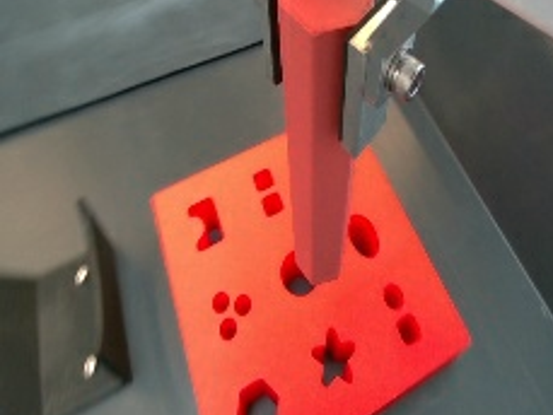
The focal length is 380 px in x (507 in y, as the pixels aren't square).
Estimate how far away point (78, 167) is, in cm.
45.4
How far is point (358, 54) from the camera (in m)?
0.113
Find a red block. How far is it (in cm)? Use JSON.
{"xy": [262, 341], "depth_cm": 32.3}
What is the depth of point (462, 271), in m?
0.407
